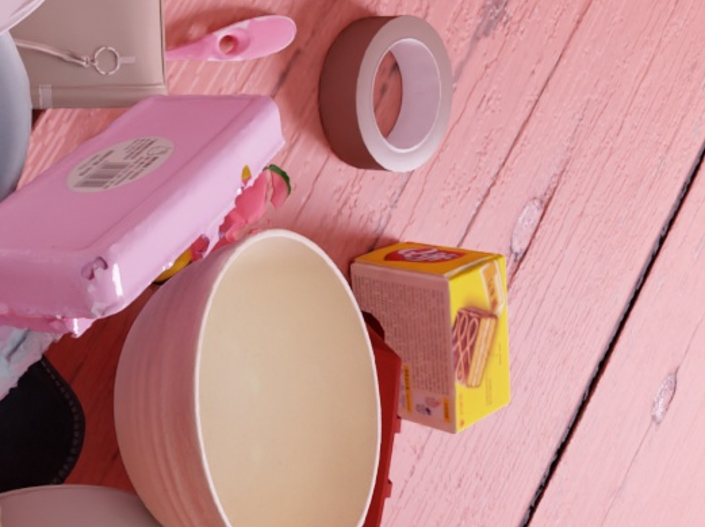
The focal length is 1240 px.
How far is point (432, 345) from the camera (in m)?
0.77
